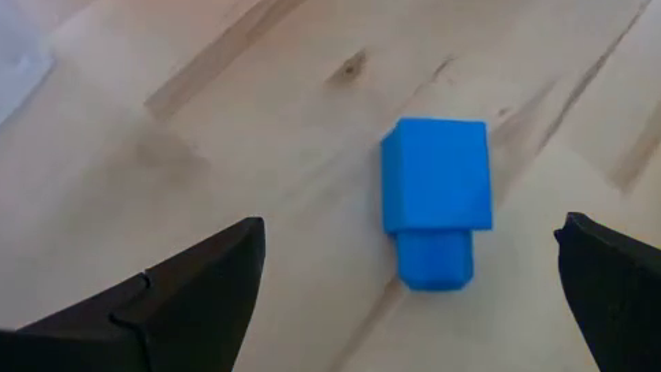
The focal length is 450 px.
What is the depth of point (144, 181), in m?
0.16
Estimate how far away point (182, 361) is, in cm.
6.9
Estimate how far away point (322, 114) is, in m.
0.18
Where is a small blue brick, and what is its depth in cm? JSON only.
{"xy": [434, 149], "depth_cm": 15.2}
